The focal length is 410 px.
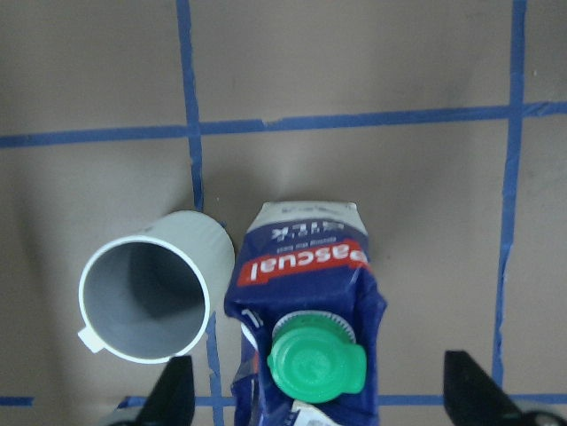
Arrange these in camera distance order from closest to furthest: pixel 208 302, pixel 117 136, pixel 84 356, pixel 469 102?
pixel 208 302, pixel 469 102, pixel 117 136, pixel 84 356

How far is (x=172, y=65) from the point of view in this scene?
1.025 ft

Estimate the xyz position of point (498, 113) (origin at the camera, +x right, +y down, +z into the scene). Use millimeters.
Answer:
(157, -73, 306)

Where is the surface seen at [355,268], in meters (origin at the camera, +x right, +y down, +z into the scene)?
(0.027, 0.024, 0.168)

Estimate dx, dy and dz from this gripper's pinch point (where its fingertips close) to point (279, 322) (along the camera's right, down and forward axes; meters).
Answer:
(-0.014, -0.016, 0.001)

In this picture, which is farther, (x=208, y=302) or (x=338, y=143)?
(x=338, y=143)

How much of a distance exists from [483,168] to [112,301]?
0.946 feet

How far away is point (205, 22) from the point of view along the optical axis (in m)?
0.305

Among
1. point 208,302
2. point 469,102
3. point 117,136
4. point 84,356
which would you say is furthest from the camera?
point 84,356

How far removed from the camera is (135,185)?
0.334 meters

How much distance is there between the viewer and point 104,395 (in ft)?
1.232

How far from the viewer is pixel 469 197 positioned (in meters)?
0.319

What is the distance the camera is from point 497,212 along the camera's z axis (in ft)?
1.052

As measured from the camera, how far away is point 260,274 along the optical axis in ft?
0.585

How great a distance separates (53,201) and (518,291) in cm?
39.0

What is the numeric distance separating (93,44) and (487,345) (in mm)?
399

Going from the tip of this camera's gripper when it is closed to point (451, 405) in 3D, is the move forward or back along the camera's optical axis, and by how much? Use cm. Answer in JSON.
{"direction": "back", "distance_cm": 2.0}

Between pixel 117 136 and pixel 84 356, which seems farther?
pixel 84 356

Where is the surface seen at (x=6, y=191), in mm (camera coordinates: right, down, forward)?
(-236, -16, 341)

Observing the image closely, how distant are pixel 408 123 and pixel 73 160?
268mm

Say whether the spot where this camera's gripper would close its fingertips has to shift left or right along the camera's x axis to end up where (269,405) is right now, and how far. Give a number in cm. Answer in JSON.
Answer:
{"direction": "left", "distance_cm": 1.8}

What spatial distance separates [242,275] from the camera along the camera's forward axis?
7.24 inches

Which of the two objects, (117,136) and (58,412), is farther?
(58,412)

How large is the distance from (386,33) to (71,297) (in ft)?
1.109

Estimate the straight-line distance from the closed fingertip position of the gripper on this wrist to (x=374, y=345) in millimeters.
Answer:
24

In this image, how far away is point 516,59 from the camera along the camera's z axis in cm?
29.7

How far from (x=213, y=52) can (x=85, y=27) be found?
0.100m
